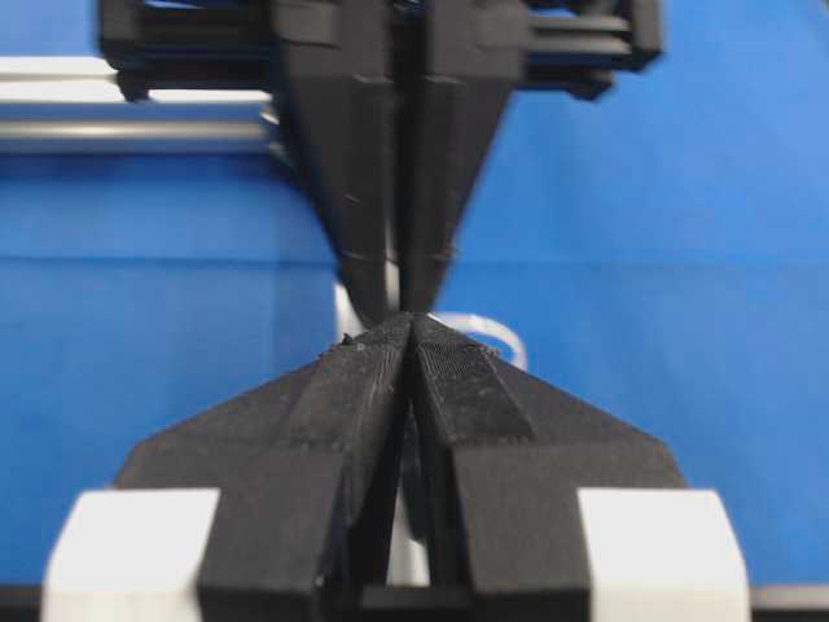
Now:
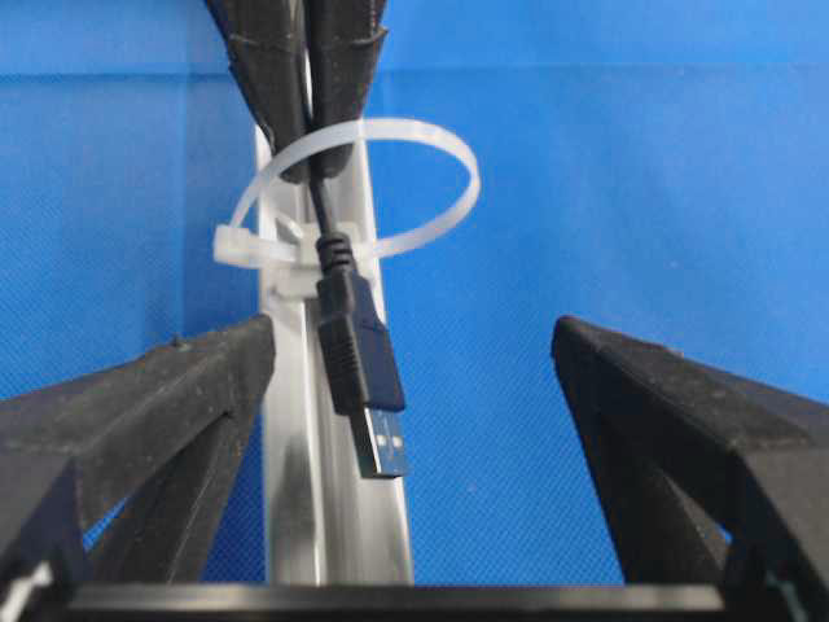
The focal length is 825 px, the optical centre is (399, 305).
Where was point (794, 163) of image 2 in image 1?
[783, 350]
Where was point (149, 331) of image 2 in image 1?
hidden
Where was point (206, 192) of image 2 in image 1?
[294, 357]
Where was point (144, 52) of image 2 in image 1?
[245, 240]
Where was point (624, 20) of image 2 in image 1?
[638, 225]
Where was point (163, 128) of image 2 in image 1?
[260, 304]
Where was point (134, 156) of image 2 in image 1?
[236, 325]
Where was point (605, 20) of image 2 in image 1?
[622, 225]
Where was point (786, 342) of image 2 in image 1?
[779, 502]
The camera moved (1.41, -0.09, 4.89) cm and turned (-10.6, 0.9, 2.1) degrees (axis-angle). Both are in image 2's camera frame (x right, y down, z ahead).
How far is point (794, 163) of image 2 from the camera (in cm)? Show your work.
In image 1: (783, 350)
Lens distortion: small
Without the rotation = (783, 350) rotated by (10.6, -0.9, -2.1) degrees = (769, 183)
Shift in x = 769 - 794 = -25 px
Pixels from centre = 769 - 399 = 370 px
Depth = (focal length × move right - pixels from centre × move ahead) / shift = (825 × 1.41 - 370 × 4.89) / (-25) = (1163.25 - 1809.3) / (-25) = -646.05 / (-25) = 25.8 cm
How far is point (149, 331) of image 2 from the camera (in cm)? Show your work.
In image 1: hidden, so can't triangulate
Depth ≈ 21.1 cm
